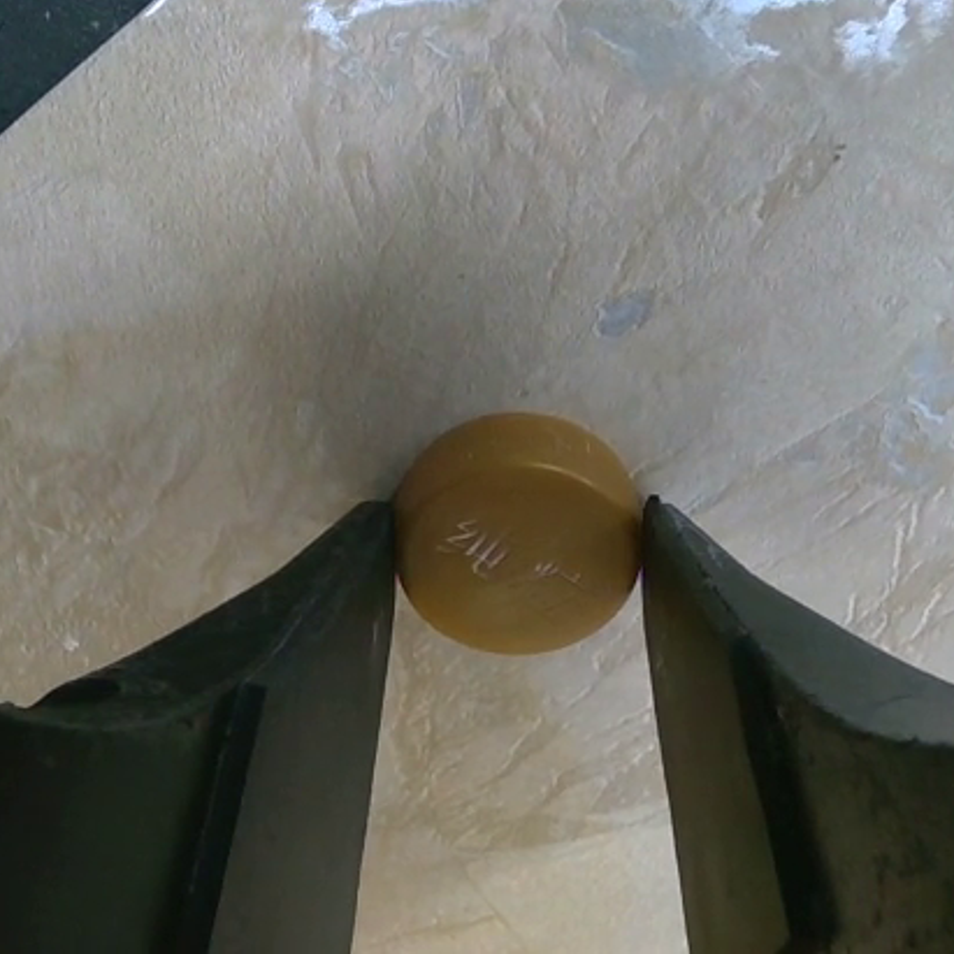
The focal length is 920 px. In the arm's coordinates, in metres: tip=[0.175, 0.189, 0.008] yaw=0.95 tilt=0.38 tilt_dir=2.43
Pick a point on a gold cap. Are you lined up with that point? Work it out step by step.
Gold cap: at (518, 507)
Going straight down, the gripper lands at: (516, 520)
Offset right in the image ≈ 0.001 m
Offset up in the image ≈ 0.011 m
Image right, in the arm's axes = (cos(yaw), sin(yaw)) = (cos(0.95), sin(0.95)) = (0.582, 0.813)
Image up, in the arm's axes = (-sin(yaw), cos(yaw)) = (-0.813, 0.582)
Move = offset right · image right + offset up · image up = 0.001 · (0.582, 0.813) + 0.011 · (-0.813, 0.582) = (-0.008, 0.007) m
Target = tip + move = (0.175, 0.189) + (-0.008, 0.007) = (0.167, 0.196) m
Length of the move = √((-0.008)² + 0.007²) = 0.011 m
Lined up (within 0.02 m)? 0.011 < 0.02, so yes
